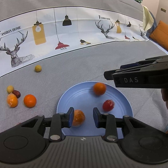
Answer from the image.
Which object, pixel (107, 28) or the dark date located at (16, 93), has more distance to the camera?
pixel (107, 28)

What is the distance between the camera and the yellow ball located at (10, 89) in centimeters? Number only.
24.4

So how far away from us is the wrapped orange fruit located at (12, 100) in this picture in centimeters? Number only.
21.2

Which is at less depth: the red wrapped fruit located at (108, 105) or pixel (33, 60)?
red wrapped fruit located at (108, 105)

Distance from the blue plate located at (87, 101) to the red wrapped fruit located at (108, 105) in centimeters? Number only.
6.3

Distance from camera to pixel (14, 54) minus distance to pixel (109, 97): what is it in centimeters? Number only.
8.7

